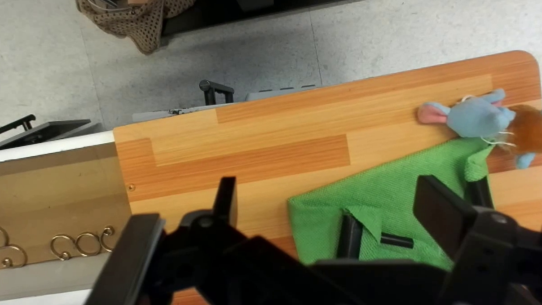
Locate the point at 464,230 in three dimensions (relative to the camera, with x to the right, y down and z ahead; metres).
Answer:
(0.072, 0.029, 0.122)

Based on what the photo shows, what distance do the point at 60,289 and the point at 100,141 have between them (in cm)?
17.2

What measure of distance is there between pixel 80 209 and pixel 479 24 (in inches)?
37.10

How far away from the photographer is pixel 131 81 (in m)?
0.889

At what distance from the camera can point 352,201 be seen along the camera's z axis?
1.033 feet

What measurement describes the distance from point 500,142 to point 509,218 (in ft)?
0.664

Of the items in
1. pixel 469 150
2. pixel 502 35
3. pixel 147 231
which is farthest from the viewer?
pixel 502 35

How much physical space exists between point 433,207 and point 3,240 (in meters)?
0.556

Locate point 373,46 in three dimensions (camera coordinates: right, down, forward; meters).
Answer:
(0.262, -0.270, 0.839)

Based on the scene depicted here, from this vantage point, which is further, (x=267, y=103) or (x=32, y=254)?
(x=32, y=254)

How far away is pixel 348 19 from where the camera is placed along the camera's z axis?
83.4 cm

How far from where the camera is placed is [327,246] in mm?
321

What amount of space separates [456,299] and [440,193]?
2.96 inches

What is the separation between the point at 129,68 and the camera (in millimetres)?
885

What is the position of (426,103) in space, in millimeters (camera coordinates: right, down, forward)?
(139, -43, 294)

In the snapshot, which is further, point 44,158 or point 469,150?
point 44,158

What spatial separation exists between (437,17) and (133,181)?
2.680 feet

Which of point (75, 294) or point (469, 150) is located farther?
point (75, 294)

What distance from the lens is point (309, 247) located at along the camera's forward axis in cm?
32.2

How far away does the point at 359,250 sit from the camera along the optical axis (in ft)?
1.010

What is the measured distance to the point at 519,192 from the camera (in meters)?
0.305

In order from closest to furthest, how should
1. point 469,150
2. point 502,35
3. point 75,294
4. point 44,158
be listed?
1. point 469,150
2. point 75,294
3. point 44,158
4. point 502,35

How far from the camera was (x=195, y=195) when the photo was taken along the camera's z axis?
13.25 inches
